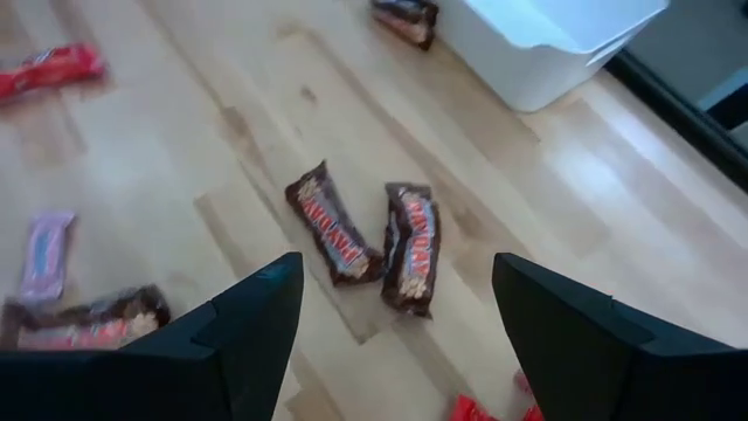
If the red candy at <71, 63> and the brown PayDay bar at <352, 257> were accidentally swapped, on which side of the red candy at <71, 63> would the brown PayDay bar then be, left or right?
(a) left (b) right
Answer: a
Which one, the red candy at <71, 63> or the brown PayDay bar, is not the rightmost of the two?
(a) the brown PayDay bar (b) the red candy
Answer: b
